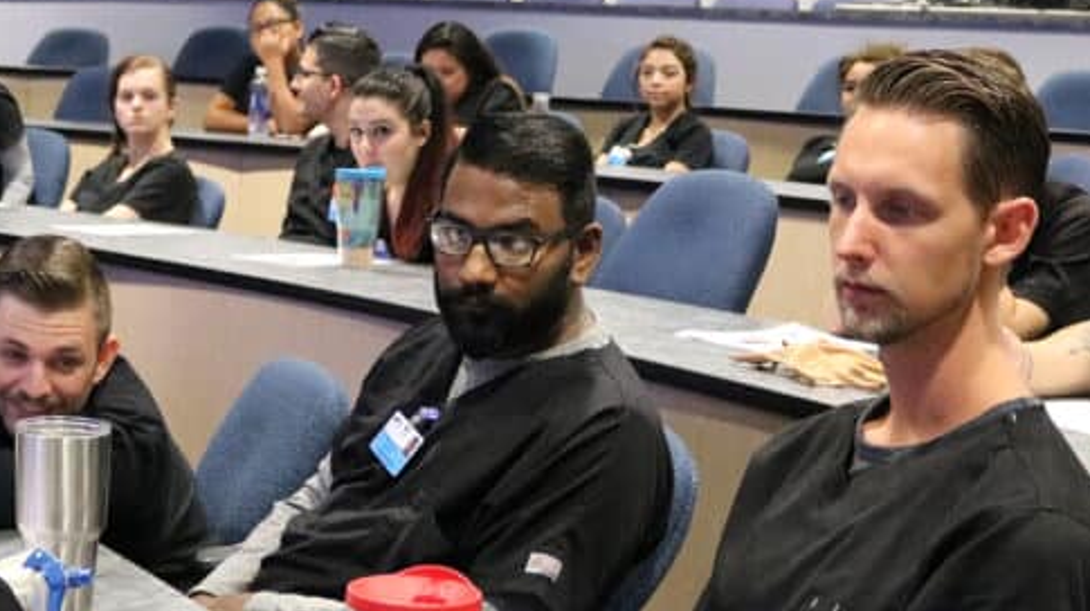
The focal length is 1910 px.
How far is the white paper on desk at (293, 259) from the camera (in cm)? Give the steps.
Edge pixels: (240, 254), (338, 265)
Actual size ≈ 24.4 cm
Size in pixels = √((338 − 240)² + (265 − 254)²) = 99 px
Distance = focal length × actual size / size in pixels = 1910 × 24.4 / 99 = 470.7 cm
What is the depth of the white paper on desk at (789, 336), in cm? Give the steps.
Edge pixels: (677, 335), (876, 347)
Actual size ≈ 38.3 cm
Size in pixels = √((876 − 677)² + (347 − 335)²) = 199 px
Distance = focal length × actual size / size in pixels = 1910 × 38.3 / 199 = 367.6 cm
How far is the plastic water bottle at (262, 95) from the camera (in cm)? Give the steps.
Edge pixels: (260, 65), (260, 136)
Actual size ≈ 31.4 cm
Size in pixels = 136 − 65 = 71 px
Distance = focal length × actual size / size in pixels = 1910 × 31.4 / 71 = 844.7 cm
